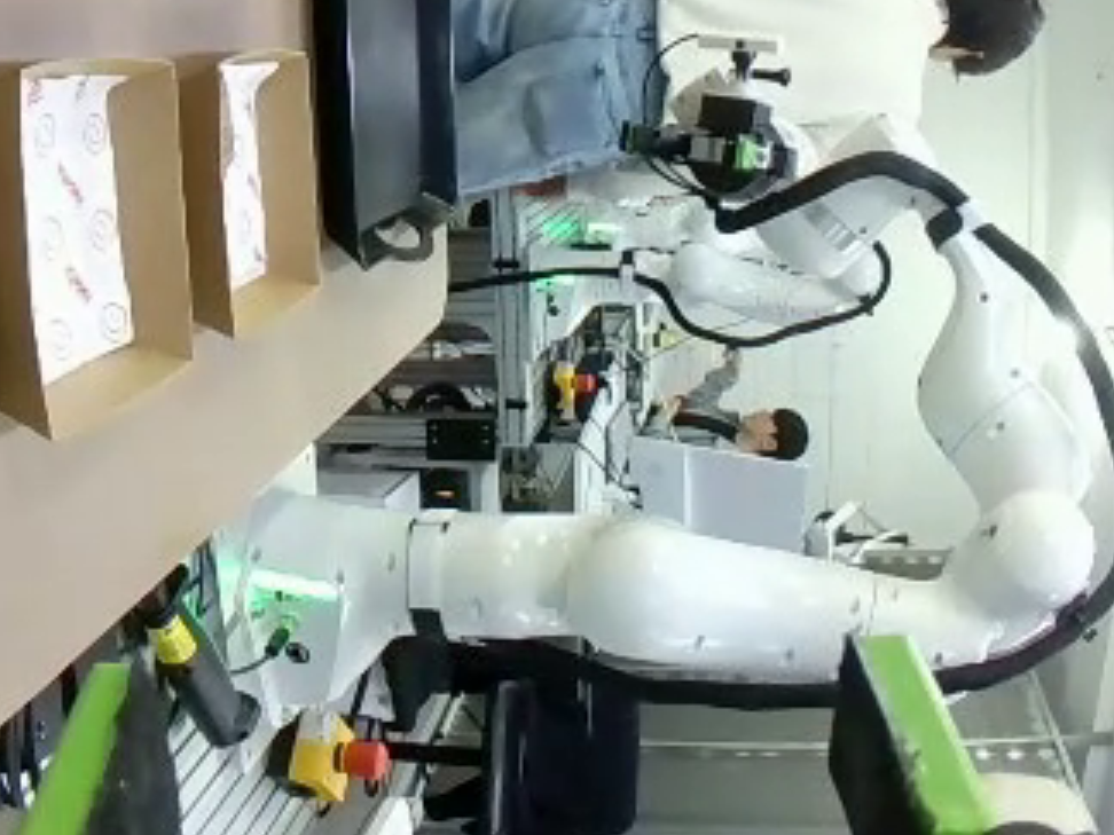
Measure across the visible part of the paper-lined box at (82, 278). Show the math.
Actual span ~ 15.3 cm
Endpoints: (69, 64), (92, 421)
Span in pixels = sqrt((92 - 69)**2 + (421 - 64)**2) = 358 px
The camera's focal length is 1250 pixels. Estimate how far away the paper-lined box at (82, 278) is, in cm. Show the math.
Distance from the camera = focal length * actual span / span in pixels = 1250 * 15.3 / 358 = 53.4 cm
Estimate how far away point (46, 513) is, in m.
0.499
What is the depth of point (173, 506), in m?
0.613
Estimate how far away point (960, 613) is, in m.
1.005
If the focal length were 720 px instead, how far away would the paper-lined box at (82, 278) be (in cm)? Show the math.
Distance from the camera = focal length * actual span / span in pixels = 720 * 15.3 / 358 = 30.8 cm
